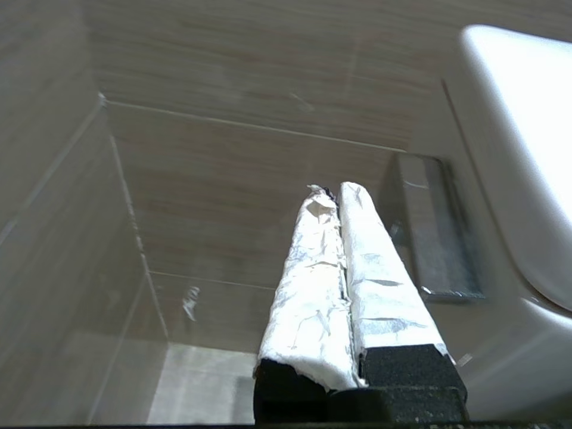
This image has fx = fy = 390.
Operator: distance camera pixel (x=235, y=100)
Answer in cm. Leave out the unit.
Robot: 38.3
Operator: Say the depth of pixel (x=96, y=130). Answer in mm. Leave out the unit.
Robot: 392
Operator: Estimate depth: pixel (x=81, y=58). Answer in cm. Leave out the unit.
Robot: 34.7
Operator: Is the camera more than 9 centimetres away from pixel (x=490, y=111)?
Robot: Yes.
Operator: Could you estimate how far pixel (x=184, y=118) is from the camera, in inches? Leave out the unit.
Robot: 15.7
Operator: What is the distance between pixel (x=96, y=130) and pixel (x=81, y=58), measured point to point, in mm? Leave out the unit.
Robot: 71
